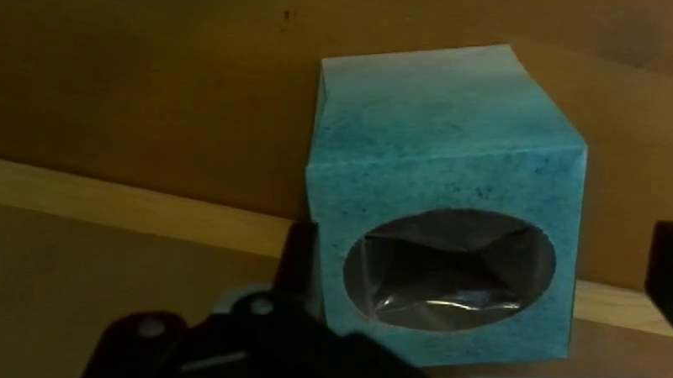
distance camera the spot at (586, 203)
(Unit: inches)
16 in.

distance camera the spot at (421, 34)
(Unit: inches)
14 in.

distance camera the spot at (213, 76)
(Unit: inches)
14 in.

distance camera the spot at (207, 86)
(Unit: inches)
14 in.

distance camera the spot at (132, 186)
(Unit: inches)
16 in.

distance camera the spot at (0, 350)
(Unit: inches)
11 in.

